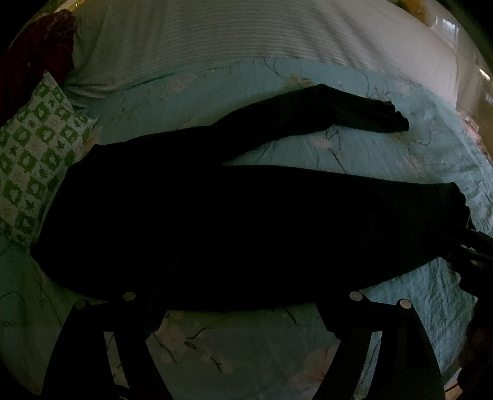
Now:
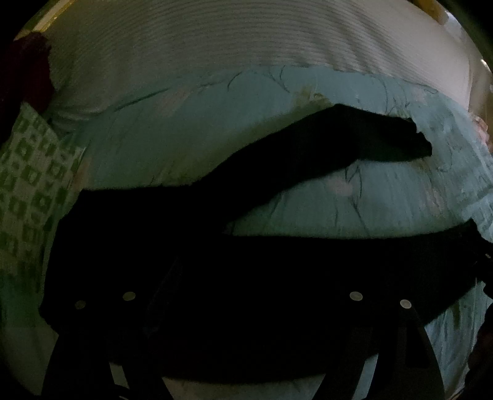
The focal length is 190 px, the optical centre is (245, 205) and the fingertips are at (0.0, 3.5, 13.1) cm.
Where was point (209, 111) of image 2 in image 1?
[212, 89]
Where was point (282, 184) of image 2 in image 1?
[271, 136]
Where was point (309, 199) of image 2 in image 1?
[294, 148]
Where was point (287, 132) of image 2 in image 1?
[275, 101]
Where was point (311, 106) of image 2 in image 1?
[297, 86]
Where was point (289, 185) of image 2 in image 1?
[277, 138]
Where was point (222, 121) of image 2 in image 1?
[222, 96]
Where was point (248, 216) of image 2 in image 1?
[240, 157]
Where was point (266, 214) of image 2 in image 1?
[256, 157]
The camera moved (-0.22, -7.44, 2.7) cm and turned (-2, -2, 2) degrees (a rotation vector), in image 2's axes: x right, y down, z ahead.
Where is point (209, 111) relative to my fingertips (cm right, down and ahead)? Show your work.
Same point in image 1: (212, 89)
Lens distortion: too large to triangulate
Depth ≈ 25.8 cm
Right of the camera ≈ -5.4 cm
Down from the camera ≈ -14.0 cm
From the fingertips = (right, down, depth) − fingertips = (-5.4, -14.0, 25.8) − (0.0, 3.5, 13.1) = (-5.4, -17.5, 12.7) cm
Is that point where the fingertips would close? no
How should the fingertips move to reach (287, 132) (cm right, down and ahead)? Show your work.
Same point in image 1: (275, 101)
Lens distortion: too large to triangulate
Depth ≈ 21.0 cm
Right of the camera ≈ 4.9 cm
Down from the camera ≈ -8.6 cm
From the fingertips = (right, down, depth) − fingertips = (4.9, -8.6, 21.0) − (0.0, 3.5, 13.1) = (4.9, -12.1, 7.9) cm
Is that point where the fingertips would close? no
